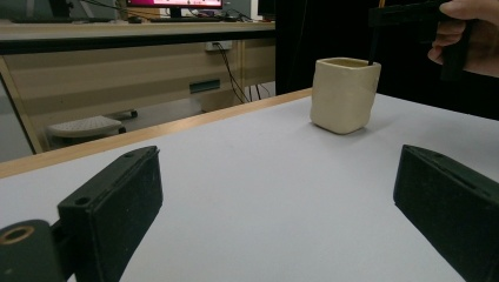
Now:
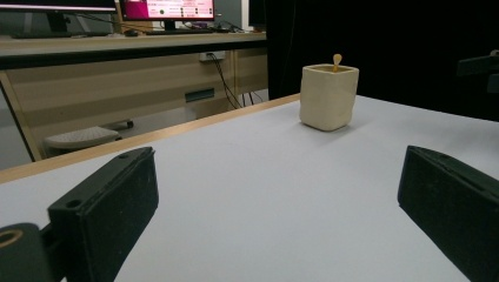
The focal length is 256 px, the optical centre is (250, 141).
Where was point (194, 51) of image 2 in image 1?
[200, 40]
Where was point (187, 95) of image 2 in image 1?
[192, 86]
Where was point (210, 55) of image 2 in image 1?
[216, 45]
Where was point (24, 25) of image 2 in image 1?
[26, 8]
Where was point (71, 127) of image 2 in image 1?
[71, 116]
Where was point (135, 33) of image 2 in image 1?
[139, 20]
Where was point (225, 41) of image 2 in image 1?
[232, 31]
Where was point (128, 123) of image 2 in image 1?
[132, 113]
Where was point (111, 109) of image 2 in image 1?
[113, 99]
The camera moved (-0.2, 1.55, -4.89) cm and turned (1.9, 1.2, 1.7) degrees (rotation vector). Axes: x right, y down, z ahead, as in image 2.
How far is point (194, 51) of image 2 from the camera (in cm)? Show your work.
In image 1: (200, 40)
Lens distortion: small
Corrected for the turn = (200, 40) rotated by (-1.9, -1.2, -1.7) degrees = (192, 51)
Disparity in x = 192 - 194 = -2 px, too small to triangulate
Estimated depth ≈ 118.7 cm
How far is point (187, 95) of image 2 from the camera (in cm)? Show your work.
In image 1: (192, 86)
Lens distortion: small
Corrected for the turn = (192, 86) rotated by (-1.9, -1.2, -1.7) degrees = (185, 96)
Disparity in x = 185 - 187 = -2 px, too small to triangulate
Estimated depth ≈ 159.6 cm
